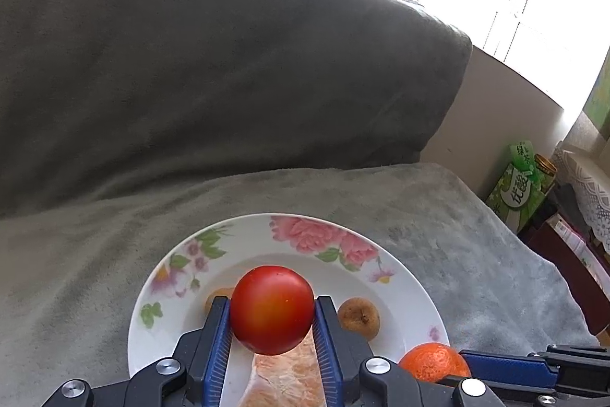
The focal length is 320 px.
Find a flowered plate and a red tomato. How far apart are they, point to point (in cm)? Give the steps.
Flowered plate: at (404, 293), depth ≈ 19.8 cm
Red tomato: at (271, 310), depth ≈ 10.5 cm
Gap in the image plane ≈ 9.0 cm
Depth gap = 19.8 - 10.5 = 9.3 cm
Total distance = √(gap in the image plane² + depth gap²) = √(9.0² + 9.3²) = 12.9 cm
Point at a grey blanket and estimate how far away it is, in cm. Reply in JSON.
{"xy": [18, 293], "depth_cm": 15.8}
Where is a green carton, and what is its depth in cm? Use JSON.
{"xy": [517, 189], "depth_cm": 56.5}
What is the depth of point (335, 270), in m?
0.21
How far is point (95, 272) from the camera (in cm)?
18.5
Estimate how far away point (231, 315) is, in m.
0.11
